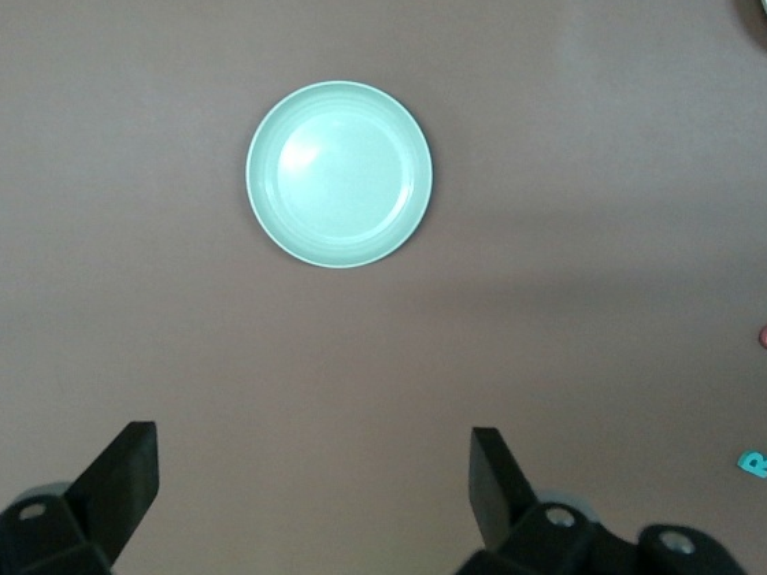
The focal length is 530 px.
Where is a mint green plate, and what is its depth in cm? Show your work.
Position in the image: (337, 174)
Edge pixels: (245, 174), (432, 174)
Span in the image = 432 - 245 = 187 px
Real span ≈ 20.1 cm
Distance from the camera = focal length * real span / span in the image = 530 * 20.1 / 187 = 57.0 cm
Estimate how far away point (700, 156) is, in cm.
58.6
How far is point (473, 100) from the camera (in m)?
0.58
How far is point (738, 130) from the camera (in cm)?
58.0
